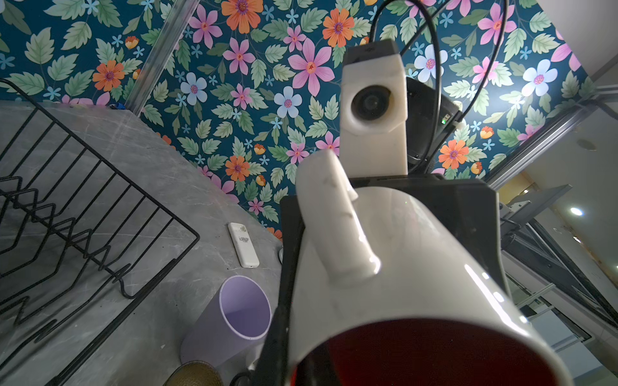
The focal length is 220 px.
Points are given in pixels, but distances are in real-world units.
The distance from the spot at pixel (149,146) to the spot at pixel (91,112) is 138 mm.
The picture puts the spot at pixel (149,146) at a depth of 609 mm.
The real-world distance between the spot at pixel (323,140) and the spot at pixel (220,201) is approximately 371 mm.
